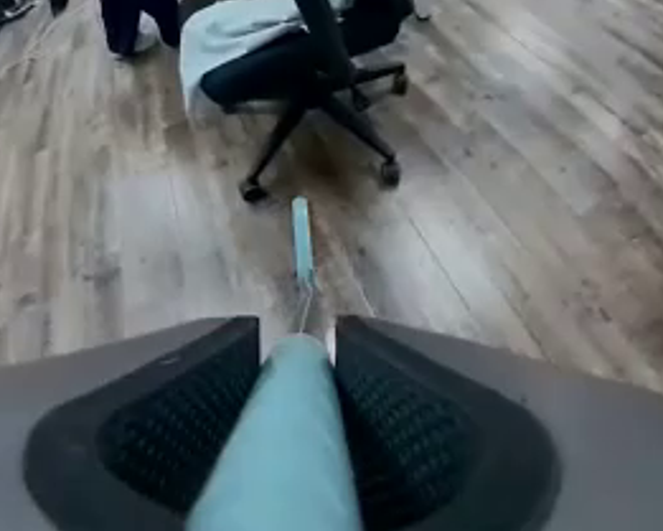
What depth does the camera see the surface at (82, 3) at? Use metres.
1.871 metres
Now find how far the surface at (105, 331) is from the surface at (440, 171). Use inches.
40.2 inches
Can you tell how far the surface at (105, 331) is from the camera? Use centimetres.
97.8 centimetres
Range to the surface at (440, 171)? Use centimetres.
105.6 centimetres
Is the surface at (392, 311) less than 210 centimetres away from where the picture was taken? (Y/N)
Y
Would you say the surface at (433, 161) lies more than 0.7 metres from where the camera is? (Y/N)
Y
